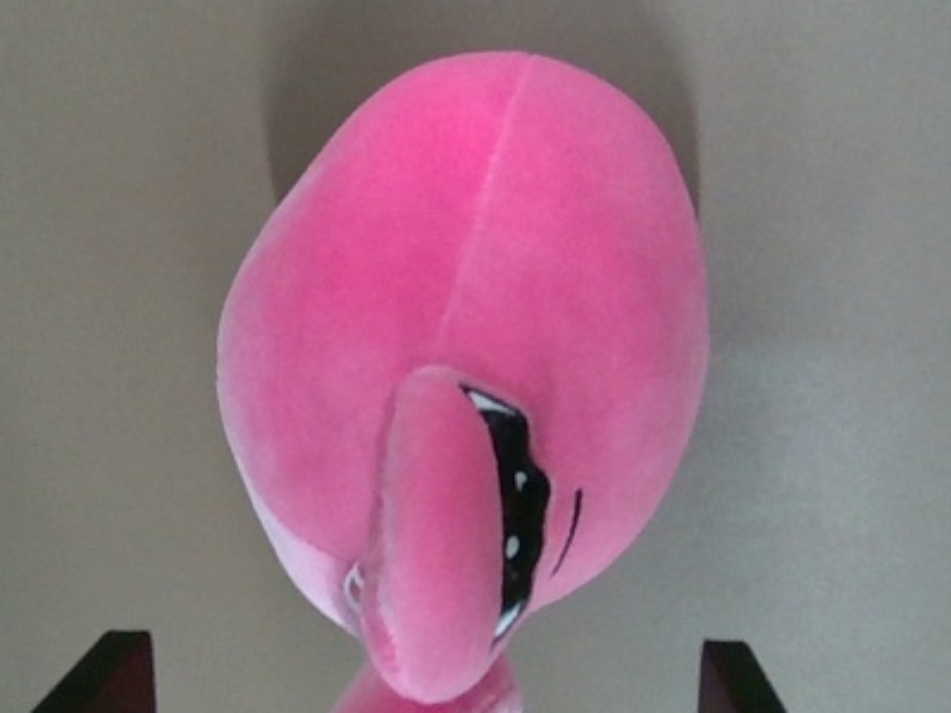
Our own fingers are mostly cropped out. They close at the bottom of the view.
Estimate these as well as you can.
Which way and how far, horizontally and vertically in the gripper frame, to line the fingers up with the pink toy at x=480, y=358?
right by 0.009 m, up by 0.056 m
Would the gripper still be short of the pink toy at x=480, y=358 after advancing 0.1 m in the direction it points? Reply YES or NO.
NO
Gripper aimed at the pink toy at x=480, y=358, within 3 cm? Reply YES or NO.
NO
